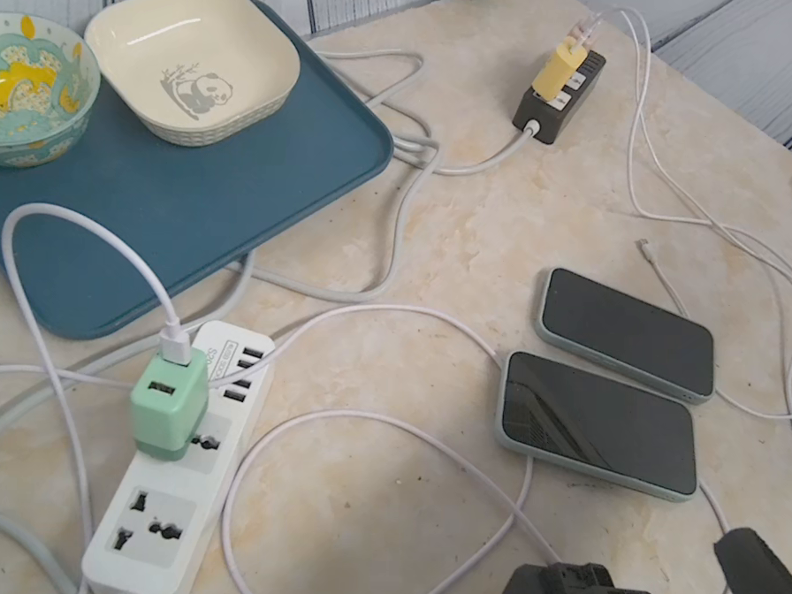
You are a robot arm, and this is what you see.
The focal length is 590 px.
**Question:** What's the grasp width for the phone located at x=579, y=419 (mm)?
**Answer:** I'd put it at 70mm.

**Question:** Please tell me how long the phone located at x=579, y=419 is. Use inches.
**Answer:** Roughly 5.7in.

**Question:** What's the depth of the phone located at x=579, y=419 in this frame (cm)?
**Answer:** Approximately 41.2cm.

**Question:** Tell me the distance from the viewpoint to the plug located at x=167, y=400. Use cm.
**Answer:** Estimated at 28.7cm.

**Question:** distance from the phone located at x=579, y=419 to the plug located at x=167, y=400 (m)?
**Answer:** It comes to 0.270m.

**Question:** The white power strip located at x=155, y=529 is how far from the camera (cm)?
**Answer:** Approximately 29.7cm.

